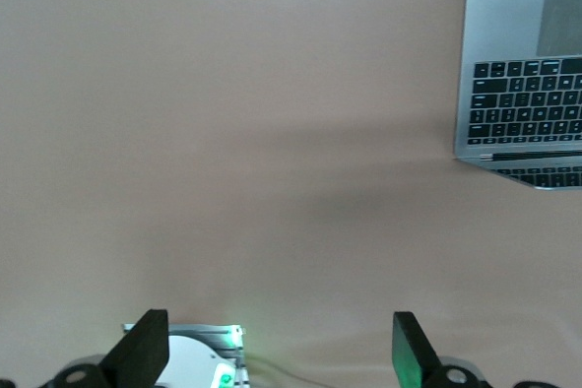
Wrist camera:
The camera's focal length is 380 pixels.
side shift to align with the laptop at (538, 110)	Right by 0.292 m
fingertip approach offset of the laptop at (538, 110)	0.308 m
